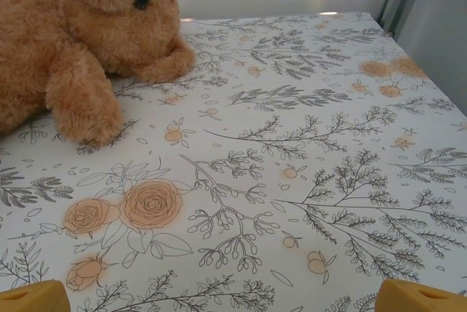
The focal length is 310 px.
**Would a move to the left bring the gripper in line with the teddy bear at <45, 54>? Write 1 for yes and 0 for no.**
1

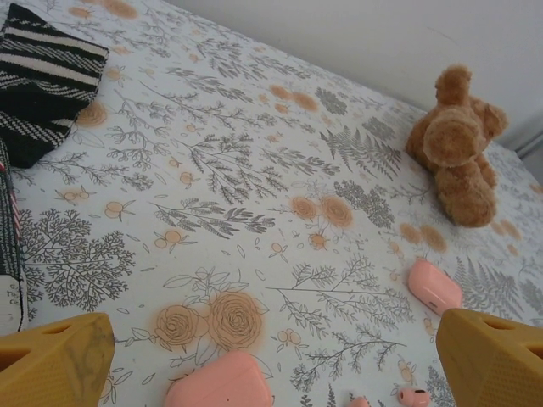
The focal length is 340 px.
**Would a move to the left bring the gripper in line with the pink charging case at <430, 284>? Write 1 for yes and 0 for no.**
0

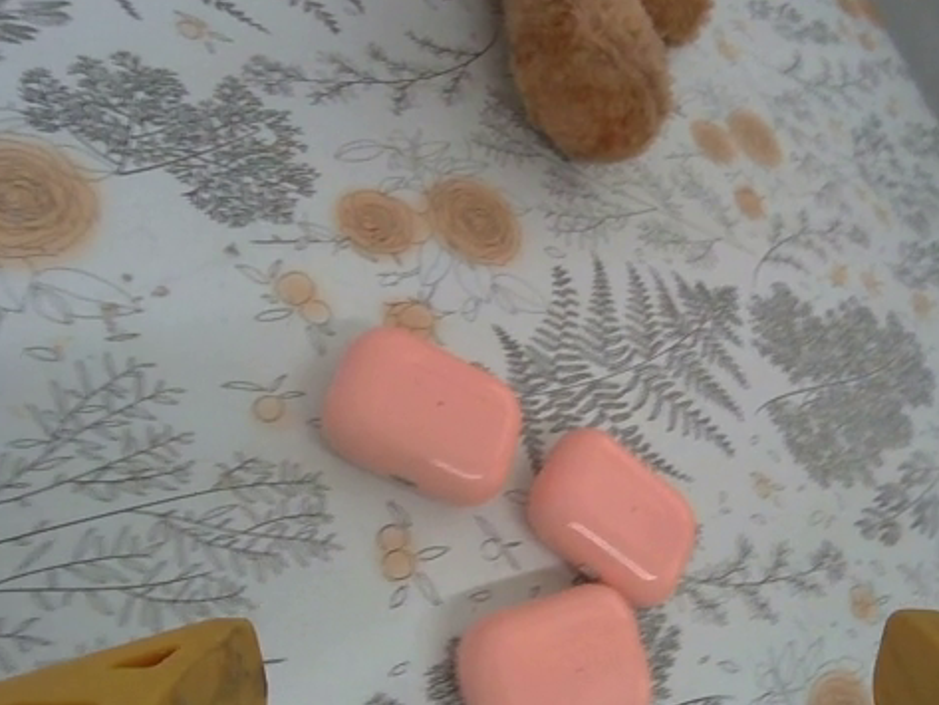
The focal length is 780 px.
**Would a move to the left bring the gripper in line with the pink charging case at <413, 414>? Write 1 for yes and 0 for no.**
1

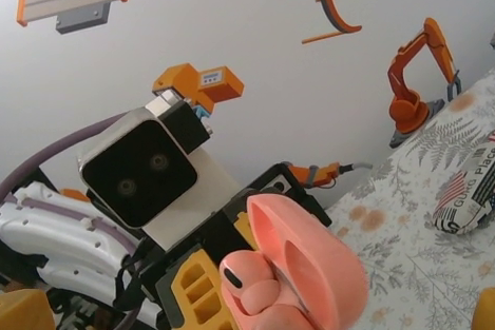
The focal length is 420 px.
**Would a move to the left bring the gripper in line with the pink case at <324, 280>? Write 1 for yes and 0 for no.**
0

